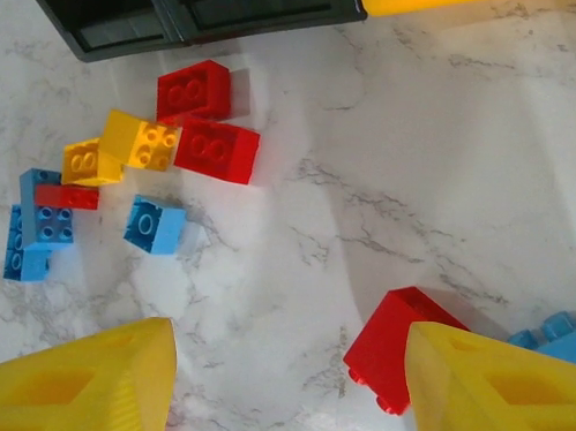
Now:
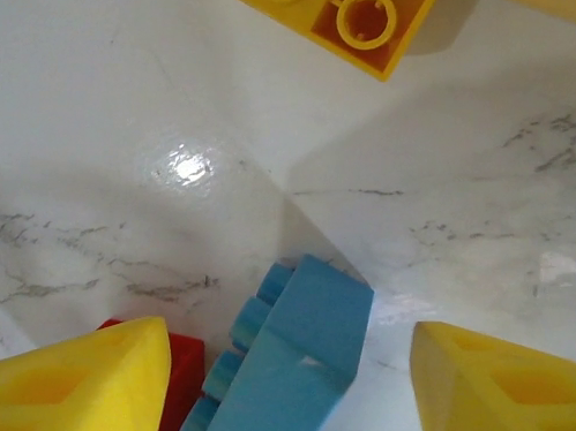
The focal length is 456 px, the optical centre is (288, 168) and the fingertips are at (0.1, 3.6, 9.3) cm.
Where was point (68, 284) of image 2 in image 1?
[400, 253]
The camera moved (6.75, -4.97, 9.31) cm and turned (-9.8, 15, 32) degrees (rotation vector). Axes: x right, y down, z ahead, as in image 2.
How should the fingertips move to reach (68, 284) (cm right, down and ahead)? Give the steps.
Same point in image 1: (400, 253)
Lens distortion: small
Without the rotation = (400, 253) rotated by (9.8, -15, -32) degrees = (289, 139)
Shift in x = 289 − 68 = 221 px
Pixels from centre = 289 − 288 = 1 px
Depth = (focal length × move right − pixels from centre × move ahead) / shift = (456 × 6.75 − 1 × 9.31) / 221 = (3078 − 9.31) / 221 = 3068.69 / 221 = 13.9 cm
Right of the camera = (x − centre x) × depth / focal length = (68 − 288) × 13.9 / 456 = -6.7 cm
Down from the camera = (y − centre y) × depth / focal length = (284 − 168) × 13.9 / 456 = 3.5 cm
From the fingertips = (right, down, depth) − fingertips = (-6.7, 3.5, 13.9) − (0.1, 3.6, 9.3) = (-6.8, -0.1, 4.6) cm
Would closing now pinch that exact spot? no
